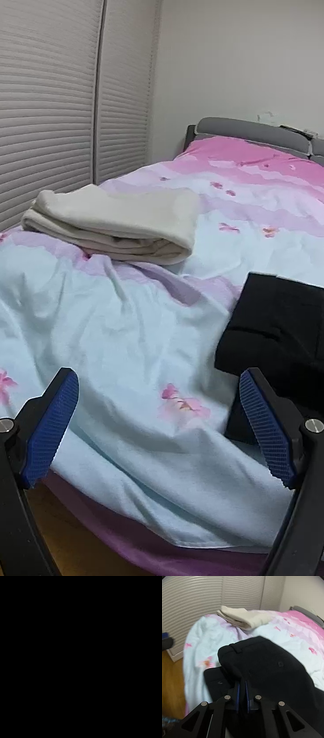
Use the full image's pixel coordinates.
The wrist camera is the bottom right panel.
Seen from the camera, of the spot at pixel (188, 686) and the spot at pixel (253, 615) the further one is the spot at pixel (253, 615).
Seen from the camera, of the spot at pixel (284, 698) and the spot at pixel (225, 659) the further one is the spot at pixel (225, 659).
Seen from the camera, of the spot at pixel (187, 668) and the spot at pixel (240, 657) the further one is the spot at pixel (187, 668).
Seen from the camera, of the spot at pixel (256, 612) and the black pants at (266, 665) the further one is the spot at pixel (256, 612).
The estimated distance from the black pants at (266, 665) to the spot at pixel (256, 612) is 26.8in.
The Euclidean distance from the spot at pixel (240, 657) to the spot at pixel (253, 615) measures 12.5in.
